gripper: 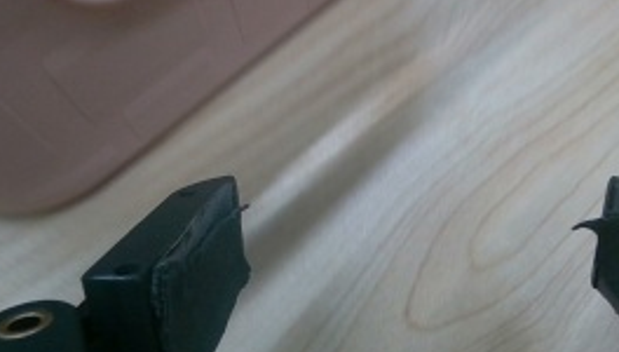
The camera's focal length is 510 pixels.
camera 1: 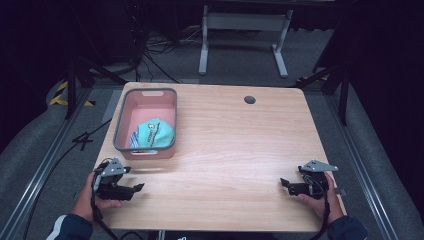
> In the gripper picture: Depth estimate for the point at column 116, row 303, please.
71 mm
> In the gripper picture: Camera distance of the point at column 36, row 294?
136 mm
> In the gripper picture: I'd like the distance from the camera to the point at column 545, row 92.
146 mm
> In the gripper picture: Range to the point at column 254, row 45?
154 mm
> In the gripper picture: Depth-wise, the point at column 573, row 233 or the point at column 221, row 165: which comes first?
the point at column 573, row 233
